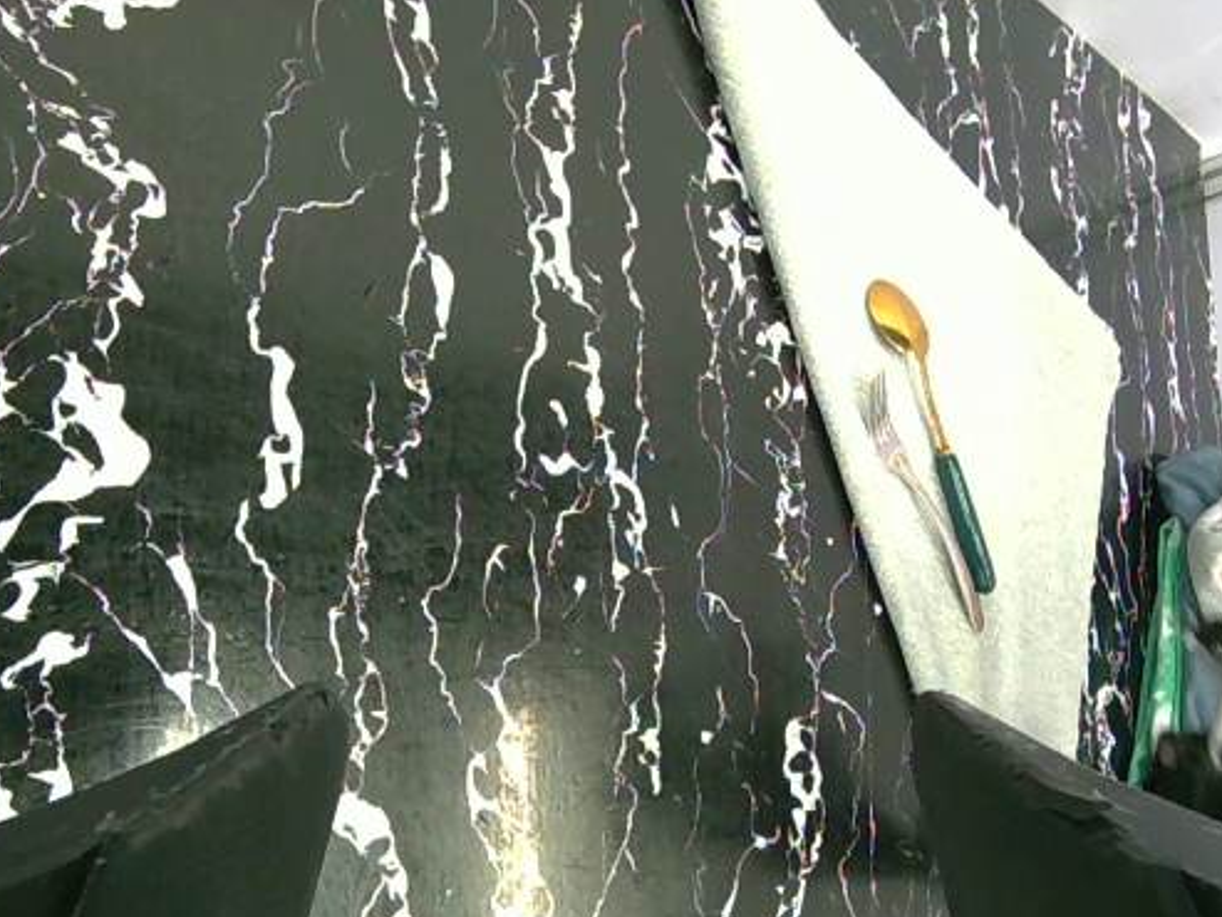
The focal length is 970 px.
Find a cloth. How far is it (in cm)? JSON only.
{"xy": [858, 199], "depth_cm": 51.3}
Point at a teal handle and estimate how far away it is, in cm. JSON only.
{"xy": [965, 516], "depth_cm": 54.2}
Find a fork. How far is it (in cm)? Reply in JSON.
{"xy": [876, 397], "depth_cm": 50.9}
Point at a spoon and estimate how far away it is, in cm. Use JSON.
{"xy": [893, 311], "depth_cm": 52.1}
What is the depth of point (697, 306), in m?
0.43
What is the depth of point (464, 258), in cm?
35.8
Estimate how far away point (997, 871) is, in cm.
11.4
